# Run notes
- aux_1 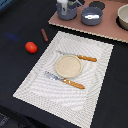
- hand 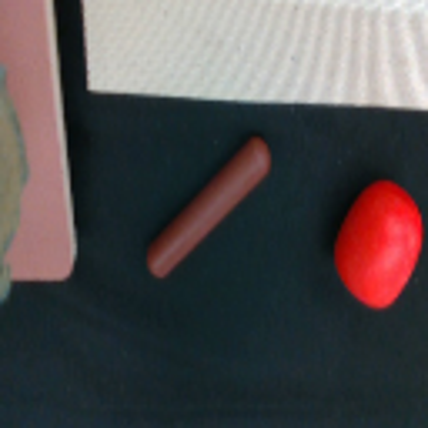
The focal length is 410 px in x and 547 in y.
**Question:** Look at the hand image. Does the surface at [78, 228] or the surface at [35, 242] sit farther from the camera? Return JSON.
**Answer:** {"estimate": "surface at [78, 228]"}

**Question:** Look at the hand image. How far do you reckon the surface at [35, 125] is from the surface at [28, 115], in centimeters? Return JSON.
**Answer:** {"estimate_cm": 0.5}

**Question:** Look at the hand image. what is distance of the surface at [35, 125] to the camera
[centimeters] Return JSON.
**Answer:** {"estimate_cm": 21.1}

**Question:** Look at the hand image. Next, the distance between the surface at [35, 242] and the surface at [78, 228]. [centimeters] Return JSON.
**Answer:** {"estimate_cm": 5.4}

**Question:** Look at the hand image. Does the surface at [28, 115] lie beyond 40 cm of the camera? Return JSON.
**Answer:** {"estimate": false}

